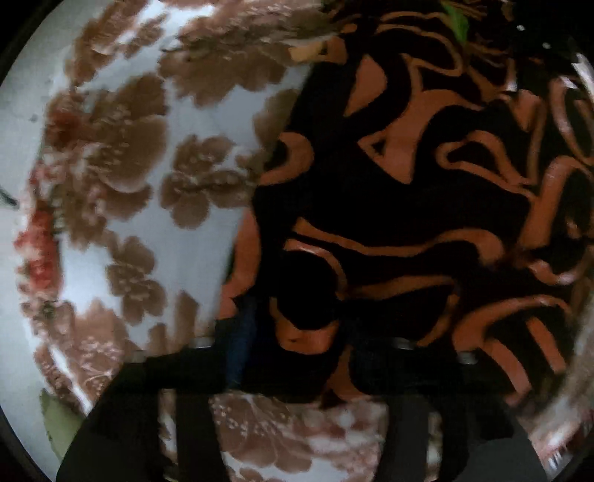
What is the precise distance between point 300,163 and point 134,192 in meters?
0.149

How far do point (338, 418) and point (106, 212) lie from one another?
10.30 inches

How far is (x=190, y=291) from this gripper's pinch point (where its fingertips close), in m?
0.082

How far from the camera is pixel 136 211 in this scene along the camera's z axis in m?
0.153

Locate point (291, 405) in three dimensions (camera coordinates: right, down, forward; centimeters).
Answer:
(-0.6, 11.8, 13.8)

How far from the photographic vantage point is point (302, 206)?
111 millimetres

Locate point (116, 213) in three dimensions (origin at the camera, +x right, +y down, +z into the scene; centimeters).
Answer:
(-16.3, -2.8, 15.2)

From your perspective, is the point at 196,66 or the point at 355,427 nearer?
the point at 355,427

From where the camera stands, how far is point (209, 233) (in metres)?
0.149

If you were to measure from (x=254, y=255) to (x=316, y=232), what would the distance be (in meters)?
0.035

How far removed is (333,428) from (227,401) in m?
0.088

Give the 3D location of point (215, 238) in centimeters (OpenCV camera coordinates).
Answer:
(-5.8, -0.4, 14.8)

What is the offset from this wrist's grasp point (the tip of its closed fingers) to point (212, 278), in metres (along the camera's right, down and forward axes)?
(-0.060, -0.012, 0.017)

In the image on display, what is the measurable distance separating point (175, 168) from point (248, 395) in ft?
0.610

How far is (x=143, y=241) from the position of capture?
0.500ft

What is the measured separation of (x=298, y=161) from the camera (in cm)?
11.2

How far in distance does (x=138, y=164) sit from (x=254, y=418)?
239mm

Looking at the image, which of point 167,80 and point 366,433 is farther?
point 167,80

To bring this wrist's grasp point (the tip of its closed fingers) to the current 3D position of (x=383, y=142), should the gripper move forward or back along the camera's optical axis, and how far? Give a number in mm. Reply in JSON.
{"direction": "back", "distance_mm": 37}

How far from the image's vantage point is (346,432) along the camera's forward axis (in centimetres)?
13.4

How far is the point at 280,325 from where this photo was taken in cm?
11.2

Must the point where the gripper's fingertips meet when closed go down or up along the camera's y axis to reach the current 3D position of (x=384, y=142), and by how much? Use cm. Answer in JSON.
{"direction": "up", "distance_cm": 8.2}

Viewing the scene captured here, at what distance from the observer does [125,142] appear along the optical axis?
0.157m

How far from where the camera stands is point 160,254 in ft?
0.500
